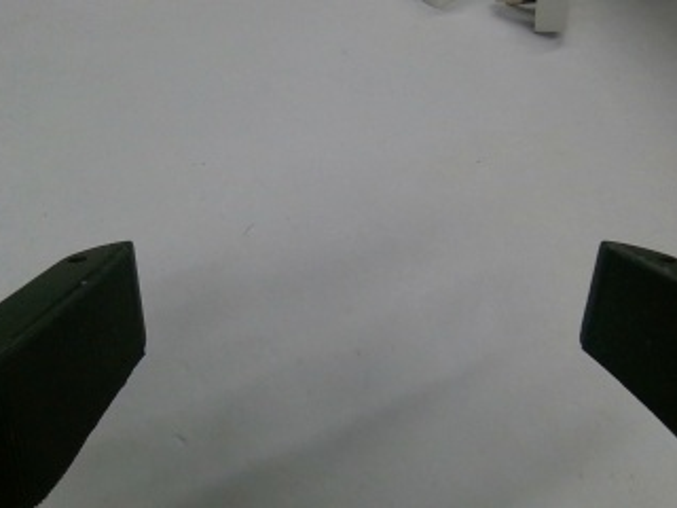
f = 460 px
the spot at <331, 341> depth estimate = 13.4 cm
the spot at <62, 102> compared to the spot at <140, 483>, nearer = the spot at <140, 483>
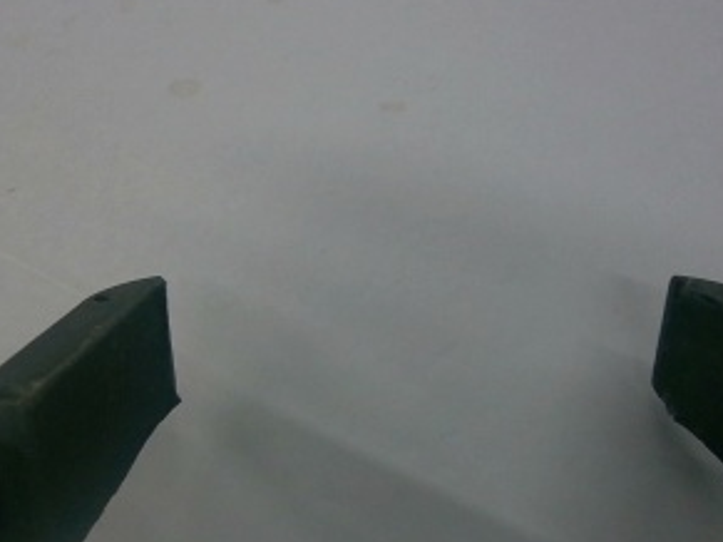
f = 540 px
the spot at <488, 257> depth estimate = 11.9 cm
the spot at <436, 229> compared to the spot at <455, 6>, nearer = the spot at <436, 229>
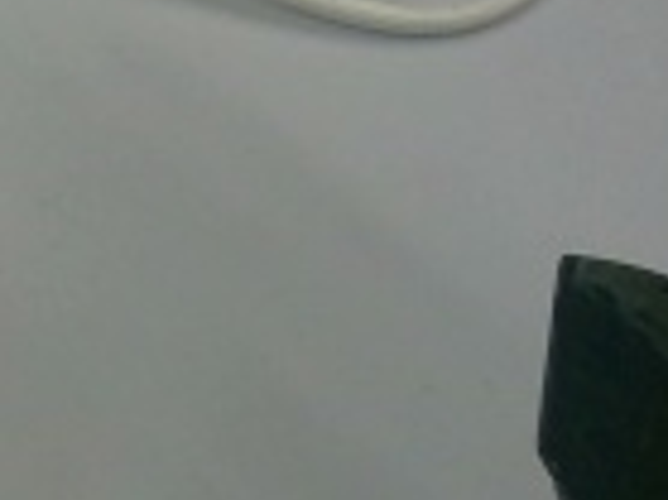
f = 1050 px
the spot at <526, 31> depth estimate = 28.2 cm
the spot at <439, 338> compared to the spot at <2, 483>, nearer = the spot at <2, 483>
